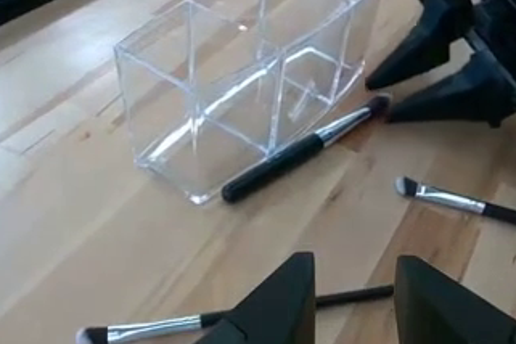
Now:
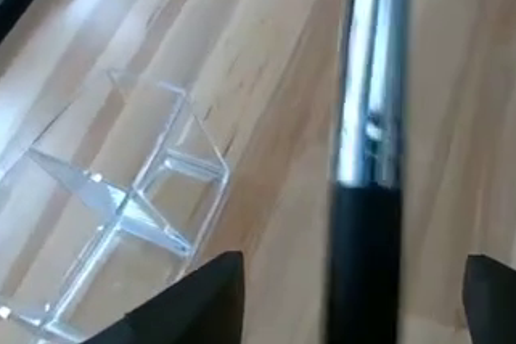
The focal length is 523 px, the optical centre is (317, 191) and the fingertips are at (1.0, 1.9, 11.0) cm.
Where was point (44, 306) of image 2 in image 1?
[205, 96]
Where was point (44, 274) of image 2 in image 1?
[207, 76]
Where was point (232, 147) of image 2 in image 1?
[360, 57]
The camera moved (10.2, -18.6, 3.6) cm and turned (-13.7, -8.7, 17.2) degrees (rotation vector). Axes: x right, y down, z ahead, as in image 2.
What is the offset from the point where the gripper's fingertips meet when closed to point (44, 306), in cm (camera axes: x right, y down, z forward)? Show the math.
Same point in image 1: (205, 96)
Lens distortion: small
With the camera's turn undone = (205, 96) rotated by (13.7, 8.7, -17.2) degrees = (237, -7)
Shift in y = -7 - 306 = -313 px
Pixels from centre = -7 - 191 = -198 px
Depth = (focal length * move down - pixels from centre * move ahead) / shift = (523 * (-18.6) - (-198) * 3.6) / (-313) = (-9727.8 - (-712.8)) / (-313) = -9015 / (-313) = 28.8 cm
Right of the camera: about -15.2 cm
Down from the camera: about 6.4 cm
From the fingertips = (right, down, depth) - fingertips = (-15.2, 6.4, 28.8) - (1.0, 1.9, 11.0) = (-16.2, 4.5, 17.8) cm
Between the fingers? no
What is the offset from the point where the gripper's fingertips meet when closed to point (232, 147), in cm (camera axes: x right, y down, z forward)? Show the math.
Same point in image 1: (360, 57)
Lens distortion: small
With the camera's turn undone = (360, 57) rotated by (13.7, 8.7, -17.2) degrees = (382, -111)
Shift in y = -111 - 147 = -258 px
Pixels from centre = -111 - 191 = -302 px
Depth = (focal length * move down - pixels from centre * move ahead) / shift = (523 * (-18.6) - (-302) * 3.6) / (-258) = (-9727.8 - (-1087.2)) / (-258) = -8640.6 / (-258) = 33.5 cm
Right of the camera = (x - centre x) * depth / focal length = (232 - 317) * 33.5 / 523 = -5.4 cm
Down from the camera = (y - centre y) * depth / focal length = (147 - 191) * 33.5 / 523 = -2.8 cm
From the fingertips = (right, down, depth) - fingertips = (-5.4, -2.8, 33.5) - (1.0, 1.9, 11.0) = (-6.4, -4.7, 22.5) cm
Between the fingers? no
